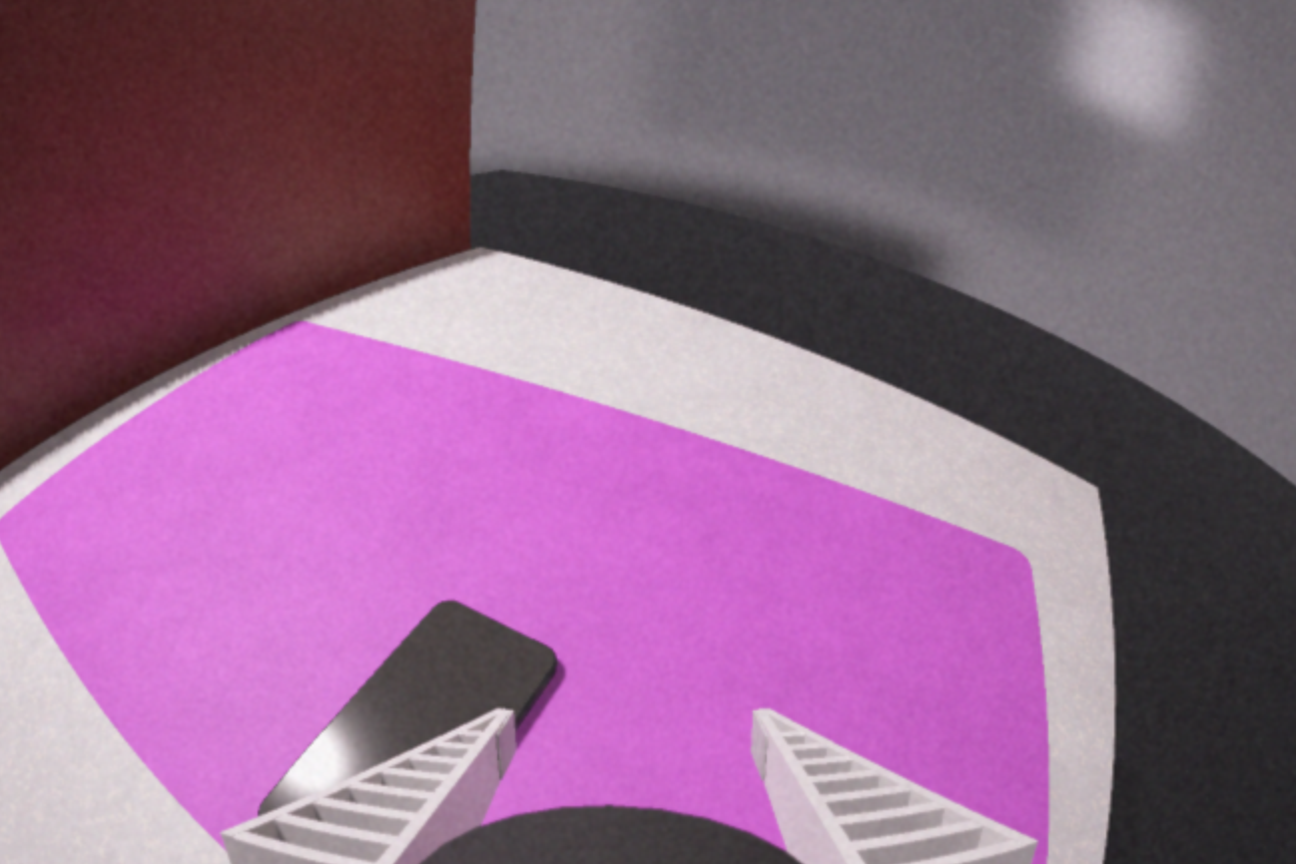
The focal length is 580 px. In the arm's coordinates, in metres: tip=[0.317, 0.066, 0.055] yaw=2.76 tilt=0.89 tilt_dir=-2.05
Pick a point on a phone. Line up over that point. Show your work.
Phone: at (422, 697)
Where the gripper would land if lowered straight down: (615, 808)
Gap right in the picture: about -0.084 m
Gap up in the picture: about 0.037 m
Picture right, in the arm's axes = (cos(yaw), sin(yaw)) = (cos(2.76), sin(2.76)) = (-0.928, 0.372)
Picture up, in the arm's axes = (-sin(yaw), cos(yaw)) = (-0.372, -0.928)
Move = gap right * picture right + gap up * picture up = -0.084 * (-0.928, 0.372) + 0.037 * (-0.372, -0.928) = (0.064, -0.066) m
Goal = tip + move = (0.317, 0.066) + (0.064, -0.066) = (0.381, 0.000) m
Distance to move = sqrt(0.064^2 + (-0.066)^2) = 0.092 m
Lined up before moving (within 0.02 m)? 0.092 >= 0.02, so no
